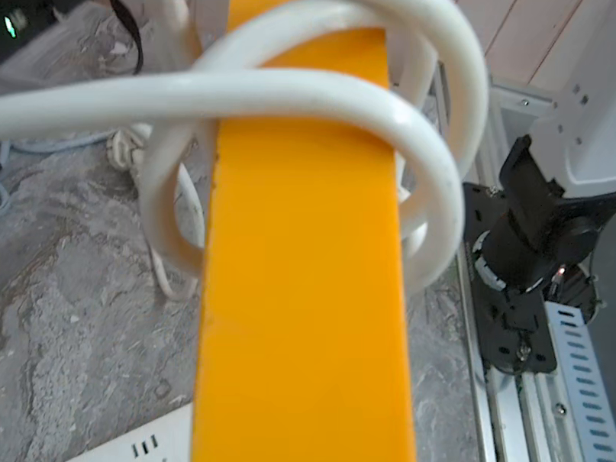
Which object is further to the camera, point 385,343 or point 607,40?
point 607,40

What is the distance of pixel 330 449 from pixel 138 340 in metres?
0.35

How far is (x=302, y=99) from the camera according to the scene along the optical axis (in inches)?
2.96

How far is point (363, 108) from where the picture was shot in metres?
0.07

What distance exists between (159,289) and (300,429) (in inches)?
14.57

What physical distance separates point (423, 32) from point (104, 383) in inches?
13.92

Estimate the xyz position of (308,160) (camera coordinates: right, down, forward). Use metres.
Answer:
(0.000, -0.010, 0.079)

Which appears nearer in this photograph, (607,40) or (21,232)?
(607,40)

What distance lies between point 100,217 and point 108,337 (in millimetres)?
106

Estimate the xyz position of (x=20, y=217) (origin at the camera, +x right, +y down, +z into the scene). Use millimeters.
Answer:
(-239, -11, 422)

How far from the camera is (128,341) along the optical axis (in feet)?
1.27

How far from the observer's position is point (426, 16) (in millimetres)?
80

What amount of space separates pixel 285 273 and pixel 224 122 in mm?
25

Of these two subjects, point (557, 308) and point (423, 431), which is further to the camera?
point (557, 308)

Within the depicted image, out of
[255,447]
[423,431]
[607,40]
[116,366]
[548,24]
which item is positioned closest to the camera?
[255,447]

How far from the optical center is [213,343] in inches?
2.76

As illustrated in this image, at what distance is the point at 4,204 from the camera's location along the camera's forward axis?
41.8 centimetres

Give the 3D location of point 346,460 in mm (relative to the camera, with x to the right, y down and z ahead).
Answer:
(5, 27, 67)

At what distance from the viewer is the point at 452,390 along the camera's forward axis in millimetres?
432

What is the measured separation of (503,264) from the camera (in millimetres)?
473

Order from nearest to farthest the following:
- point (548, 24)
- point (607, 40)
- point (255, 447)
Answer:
point (255, 447) → point (607, 40) → point (548, 24)

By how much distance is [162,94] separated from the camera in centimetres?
7.6
